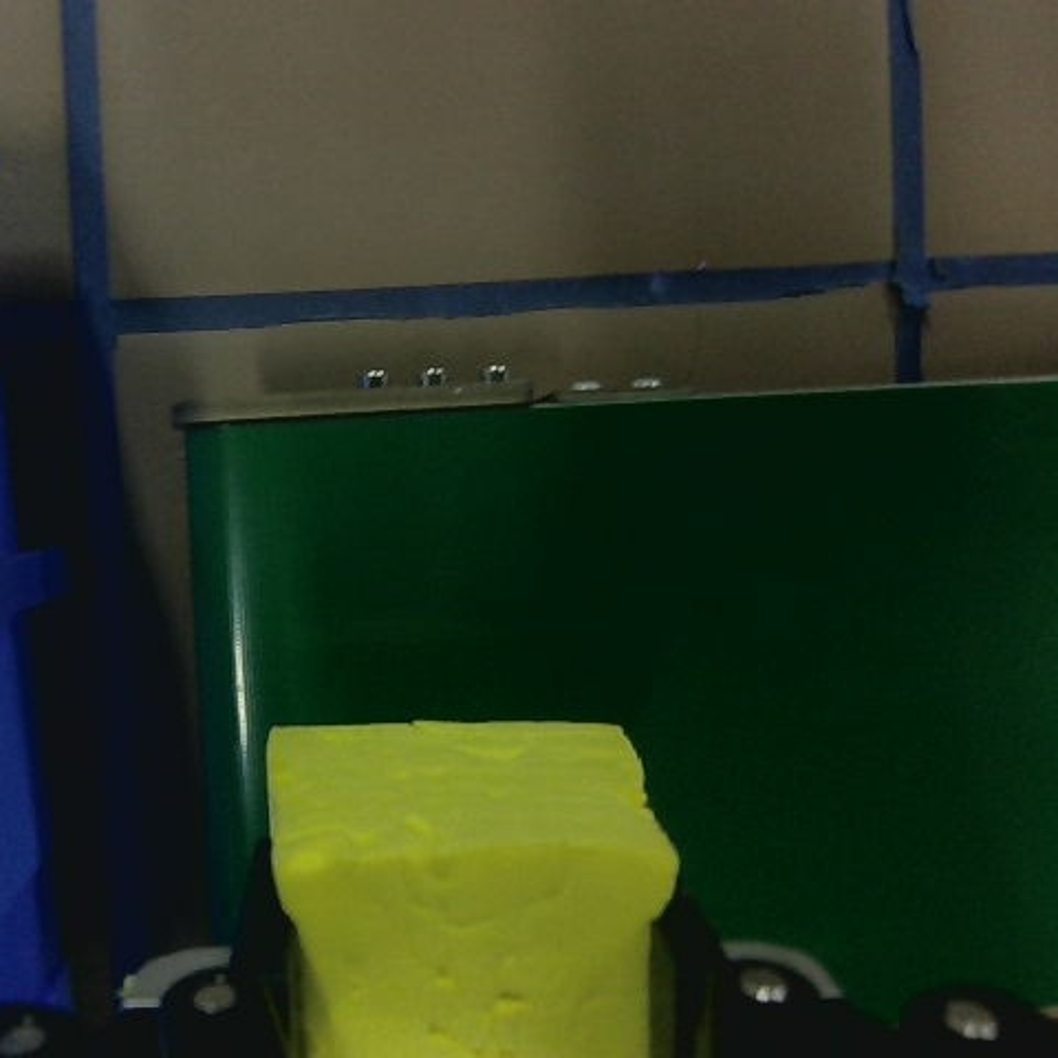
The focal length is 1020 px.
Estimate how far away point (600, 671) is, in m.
0.218
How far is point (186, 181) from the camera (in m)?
0.268
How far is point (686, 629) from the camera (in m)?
0.219
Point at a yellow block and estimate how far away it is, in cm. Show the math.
Pixel: (459, 882)
Edge pixels: (276, 890), (675, 890)
Size in pixels = 675 - 276 = 399 px
True size ≈ 5.1 cm
Depth = focal length × true size / size in pixels = 1020 × 5.1 / 399 = 13.0 cm
